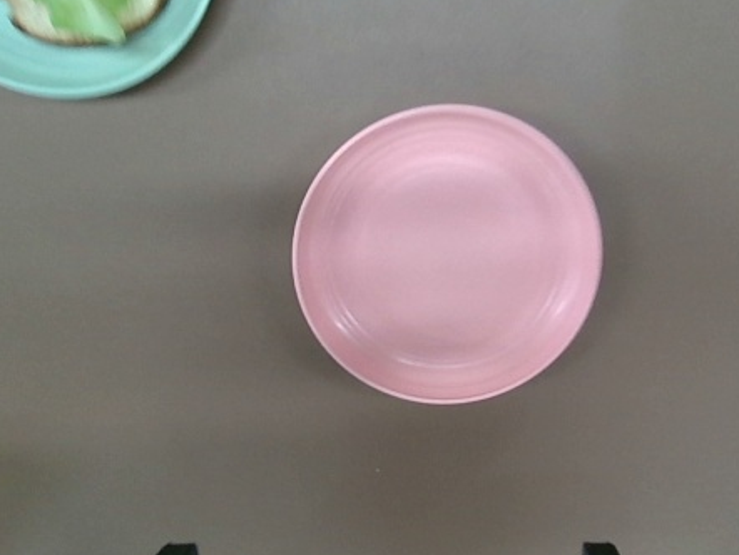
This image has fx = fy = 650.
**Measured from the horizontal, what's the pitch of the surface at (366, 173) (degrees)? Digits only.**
22

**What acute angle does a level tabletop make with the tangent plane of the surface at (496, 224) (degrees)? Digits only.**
2

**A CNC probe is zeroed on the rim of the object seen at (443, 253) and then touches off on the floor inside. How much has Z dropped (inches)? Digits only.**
0.7

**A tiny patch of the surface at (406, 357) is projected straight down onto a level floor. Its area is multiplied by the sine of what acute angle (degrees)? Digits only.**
66

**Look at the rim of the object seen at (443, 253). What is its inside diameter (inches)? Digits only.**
7.3

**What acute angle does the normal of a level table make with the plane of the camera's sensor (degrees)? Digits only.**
73

